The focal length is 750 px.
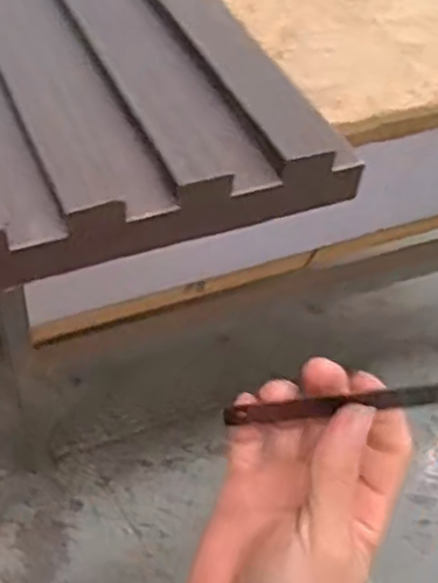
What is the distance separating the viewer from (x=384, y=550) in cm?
100.6

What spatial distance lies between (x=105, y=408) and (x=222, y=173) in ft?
3.008

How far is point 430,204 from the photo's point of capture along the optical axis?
1036 mm

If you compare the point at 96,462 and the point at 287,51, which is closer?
the point at 287,51

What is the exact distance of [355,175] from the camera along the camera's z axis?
287 millimetres

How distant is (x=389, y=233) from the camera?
104.6 cm

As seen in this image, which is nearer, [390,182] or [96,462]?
[390,182]

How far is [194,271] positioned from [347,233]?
0.219m

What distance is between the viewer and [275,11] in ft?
1.284

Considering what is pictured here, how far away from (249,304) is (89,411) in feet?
1.003

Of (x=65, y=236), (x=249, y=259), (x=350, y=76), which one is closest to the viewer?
(x=65, y=236)

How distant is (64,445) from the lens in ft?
3.552

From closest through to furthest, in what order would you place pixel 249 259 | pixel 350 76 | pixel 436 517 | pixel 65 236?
pixel 65 236 < pixel 350 76 < pixel 249 259 < pixel 436 517

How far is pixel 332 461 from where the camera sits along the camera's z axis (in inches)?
11.49

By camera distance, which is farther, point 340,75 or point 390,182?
point 390,182

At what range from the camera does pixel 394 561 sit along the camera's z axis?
99.0 cm

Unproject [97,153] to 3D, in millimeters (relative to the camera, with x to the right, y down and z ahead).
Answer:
(-45, -51, 276)

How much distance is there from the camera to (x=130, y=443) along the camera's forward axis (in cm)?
110.9

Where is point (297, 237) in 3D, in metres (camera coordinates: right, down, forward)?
(0.098, -0.068, 0.970)

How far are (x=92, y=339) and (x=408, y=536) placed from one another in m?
0.504

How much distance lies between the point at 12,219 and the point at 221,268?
0.695m

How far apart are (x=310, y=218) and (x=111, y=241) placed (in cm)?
72.5

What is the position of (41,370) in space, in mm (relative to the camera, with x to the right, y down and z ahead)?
(-210, 93, 875)
